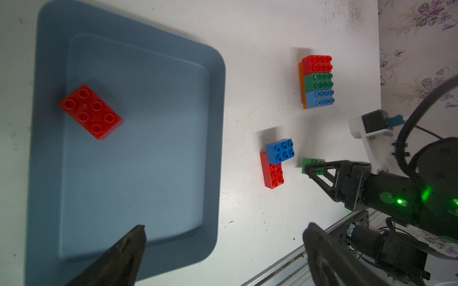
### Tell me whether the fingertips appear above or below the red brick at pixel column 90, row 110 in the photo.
Below

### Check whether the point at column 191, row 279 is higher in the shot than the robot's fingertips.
No

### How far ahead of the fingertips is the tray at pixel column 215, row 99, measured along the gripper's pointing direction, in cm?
18.1 centimeters

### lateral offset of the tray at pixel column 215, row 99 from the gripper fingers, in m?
Left 0.017 meters

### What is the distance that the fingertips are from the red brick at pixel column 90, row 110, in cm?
18.4 centimeters

